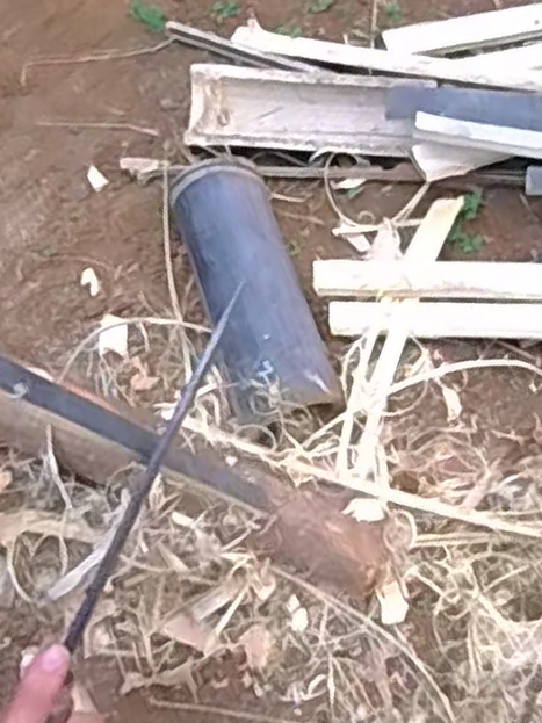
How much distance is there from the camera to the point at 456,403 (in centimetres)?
75.2

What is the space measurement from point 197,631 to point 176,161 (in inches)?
16.76

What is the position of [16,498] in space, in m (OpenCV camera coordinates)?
(-0.200, 0.105, 0.723)

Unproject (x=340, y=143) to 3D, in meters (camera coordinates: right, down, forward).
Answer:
(0.068, -0.215, 0.830)

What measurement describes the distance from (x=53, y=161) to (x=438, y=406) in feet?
1.441

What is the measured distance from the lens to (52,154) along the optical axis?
854 millimetres

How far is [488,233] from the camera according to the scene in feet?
2.665

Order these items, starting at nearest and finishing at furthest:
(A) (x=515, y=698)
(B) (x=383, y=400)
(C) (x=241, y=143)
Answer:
(A) (x=515, y=698)
(B) (x=383, y=400)
(C) (x=241, y=143)

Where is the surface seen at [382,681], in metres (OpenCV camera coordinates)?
(0.083, 0.232, 0.674)

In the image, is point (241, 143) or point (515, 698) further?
point (241, 143)

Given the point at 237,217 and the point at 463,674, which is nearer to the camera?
the point at 463,674

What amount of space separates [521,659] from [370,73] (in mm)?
548

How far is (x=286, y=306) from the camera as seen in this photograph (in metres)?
0.733

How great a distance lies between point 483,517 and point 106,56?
1.970ft

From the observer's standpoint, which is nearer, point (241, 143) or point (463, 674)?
point (463, 674)

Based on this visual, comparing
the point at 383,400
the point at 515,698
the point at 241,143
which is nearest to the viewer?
the point at 515,698

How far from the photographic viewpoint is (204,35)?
0.905 meters

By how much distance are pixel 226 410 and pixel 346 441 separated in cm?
10.5

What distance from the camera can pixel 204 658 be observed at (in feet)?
2.213

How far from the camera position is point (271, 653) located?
684 millimetres

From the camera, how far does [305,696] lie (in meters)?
0.675

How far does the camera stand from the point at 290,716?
671 millimetres

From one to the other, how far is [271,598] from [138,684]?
0.363 feet
